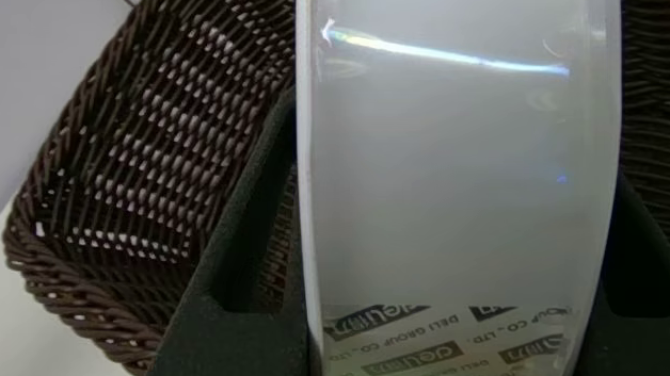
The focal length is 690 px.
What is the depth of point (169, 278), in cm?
32.3
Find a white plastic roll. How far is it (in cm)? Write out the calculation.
Location: (459, 53)
Edges: (297, 111), (619, 108)
Size in pixels = √((619 - 297)² + (111 - 108)²) = 322 px
Real size ≈ 3.1 cm
Distance from the camera = focal length · real size / size in pixels = 690 · 3.1 / 322 = 6.6 cm
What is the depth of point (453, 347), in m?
0.078
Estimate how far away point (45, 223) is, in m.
0.313
